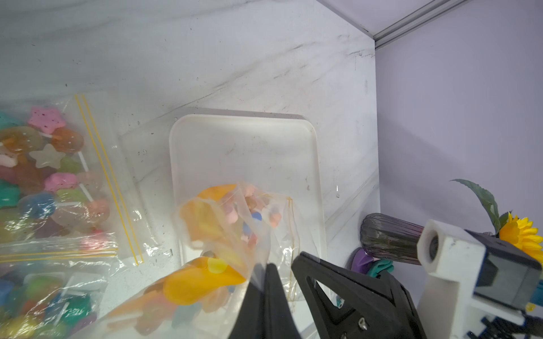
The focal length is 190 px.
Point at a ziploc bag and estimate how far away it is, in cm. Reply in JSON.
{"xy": [68, 192], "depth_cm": 18.0}
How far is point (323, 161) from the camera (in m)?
0.412
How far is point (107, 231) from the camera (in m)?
0.201
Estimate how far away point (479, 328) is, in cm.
12.2
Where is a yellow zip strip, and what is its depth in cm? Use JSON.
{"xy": [76, 94], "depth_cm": 19.5}
